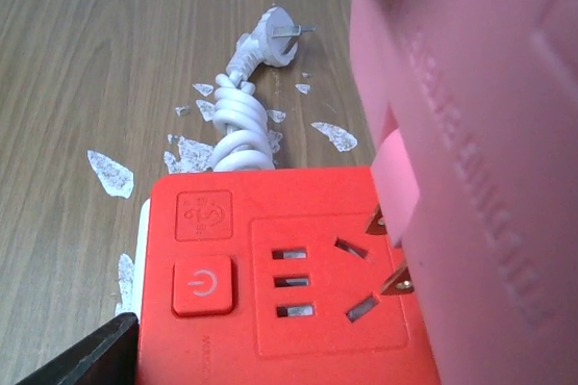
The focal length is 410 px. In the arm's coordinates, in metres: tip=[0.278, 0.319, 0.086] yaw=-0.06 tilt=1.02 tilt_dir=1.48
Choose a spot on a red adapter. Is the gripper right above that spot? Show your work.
Red adapter: at (273, 339)
Spot straight below the gripper: (282, 335)
Offset right in the picture ≈ -0.003 m
Offset up in the picture ≈ -0.004 m
Picture right, in the arm's axes = (cos(yaw), sin(yaw)) = (cos(-0.06), sin(-0.06)) = (0.998, -0.060)
Picture up, in the arm's axes = (-sin(yaw), cos(yaw)) = (0.060, 0.998)
Move = offset right × picture right + offset up × picture up = -0.003 × (0.998, -0.060) + (-0.004) × (0.060, 0.998) = (-0.003, -0.004) m
Goal = tip + move = (0.278, 0.319) + (-0.003, -0.004) = (0.275, 0.315) m
Length of the move = √((-0.003)² + (-0.004)²) = 0.005 m
Lined up (within 0.02 m)? 0.005 < 0.02, so yes
